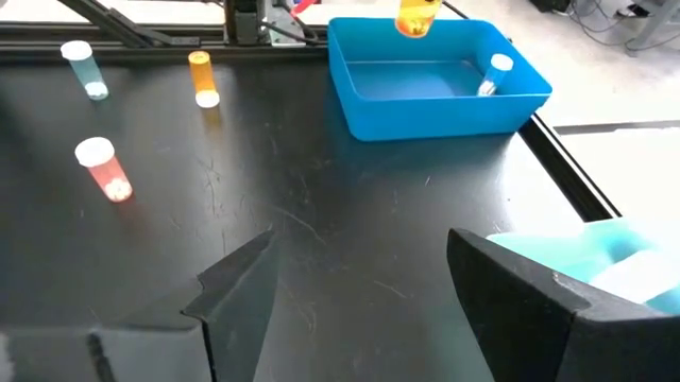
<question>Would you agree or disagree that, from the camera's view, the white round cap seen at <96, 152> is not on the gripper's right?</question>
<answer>agree</answer>
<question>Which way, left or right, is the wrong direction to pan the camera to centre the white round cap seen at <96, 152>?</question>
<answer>right</answer>
